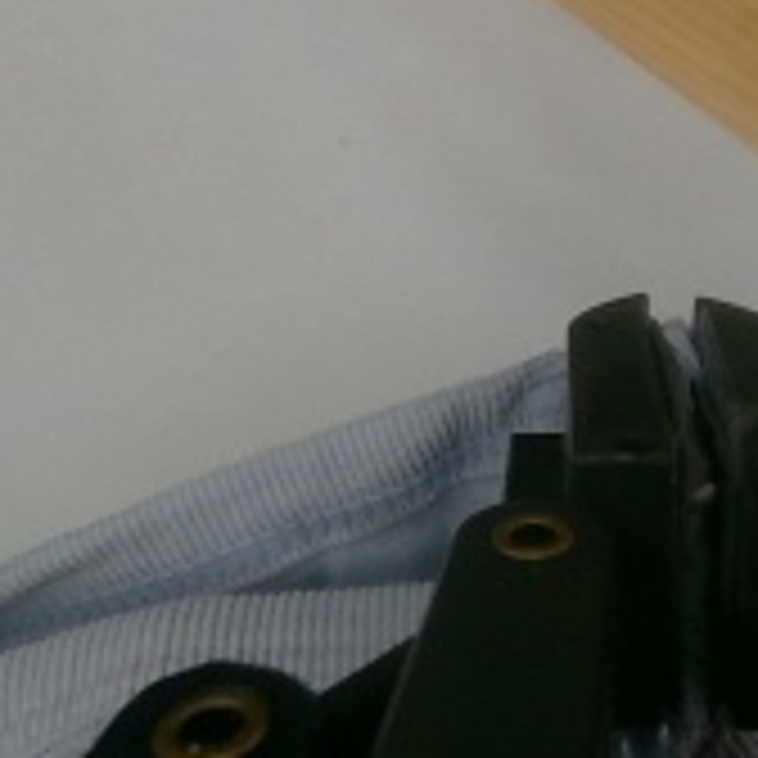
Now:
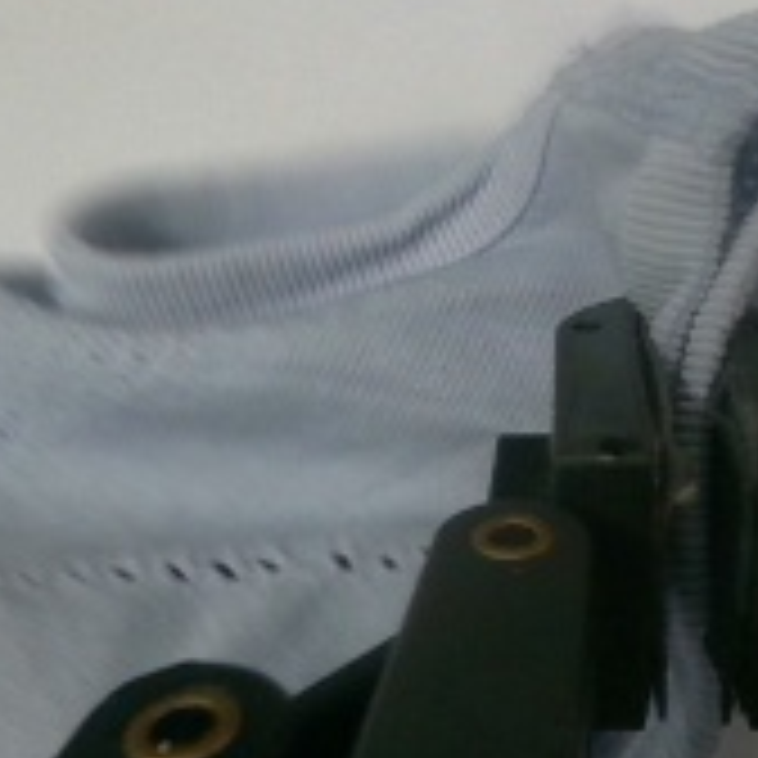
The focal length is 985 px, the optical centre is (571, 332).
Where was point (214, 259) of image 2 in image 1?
hidden
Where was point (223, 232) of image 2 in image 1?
hidden
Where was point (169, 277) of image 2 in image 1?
out of view
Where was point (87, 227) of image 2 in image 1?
hidden
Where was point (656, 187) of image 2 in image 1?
out of view
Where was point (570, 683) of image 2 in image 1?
on the gripper
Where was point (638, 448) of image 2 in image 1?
on the gripper
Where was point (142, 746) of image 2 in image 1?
on the gripper
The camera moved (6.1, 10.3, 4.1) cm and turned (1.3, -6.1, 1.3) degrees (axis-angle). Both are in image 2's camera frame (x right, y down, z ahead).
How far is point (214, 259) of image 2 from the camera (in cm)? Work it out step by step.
Same point in image 1: hidden, so can't triangulate
Estimated depth ~ 15.9 cm
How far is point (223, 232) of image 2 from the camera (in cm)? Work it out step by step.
Same point in image 1: hidden, so can't triangulate
Estimated depth ~ 16.9 cm
